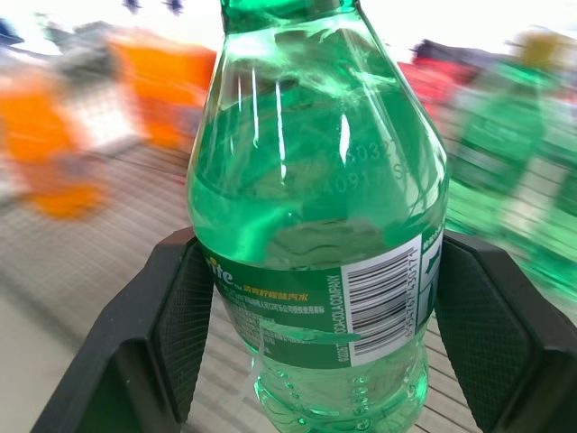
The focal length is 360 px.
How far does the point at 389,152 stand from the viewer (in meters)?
0.07

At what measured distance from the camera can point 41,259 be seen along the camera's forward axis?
29.7cm

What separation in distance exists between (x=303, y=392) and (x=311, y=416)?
1.1cm

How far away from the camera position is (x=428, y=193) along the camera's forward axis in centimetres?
6.8

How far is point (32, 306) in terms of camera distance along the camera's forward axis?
25.7cm

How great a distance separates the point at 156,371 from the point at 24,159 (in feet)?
0.96

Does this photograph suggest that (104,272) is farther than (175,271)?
Yes

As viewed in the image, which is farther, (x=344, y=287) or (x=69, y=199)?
(x=69, y=199)

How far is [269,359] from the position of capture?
85mm

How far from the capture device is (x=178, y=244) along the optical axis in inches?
3.11

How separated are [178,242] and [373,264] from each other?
4.3cm

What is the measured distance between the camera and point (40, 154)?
0.28m

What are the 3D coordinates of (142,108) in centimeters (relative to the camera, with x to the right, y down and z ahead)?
(-15.6, -11.7, 39.4)

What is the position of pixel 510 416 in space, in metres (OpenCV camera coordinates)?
(0.041, 0.036, 0.063)

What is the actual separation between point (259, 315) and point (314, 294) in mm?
14

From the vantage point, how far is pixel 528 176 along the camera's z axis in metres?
0.23

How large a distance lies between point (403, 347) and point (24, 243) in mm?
345

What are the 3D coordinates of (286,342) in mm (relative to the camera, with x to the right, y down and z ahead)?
(0, 27, 76)

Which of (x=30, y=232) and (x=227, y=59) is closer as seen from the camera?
(x=227, y=59)

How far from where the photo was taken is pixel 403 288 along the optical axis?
0.07 m

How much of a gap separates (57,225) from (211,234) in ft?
1.07
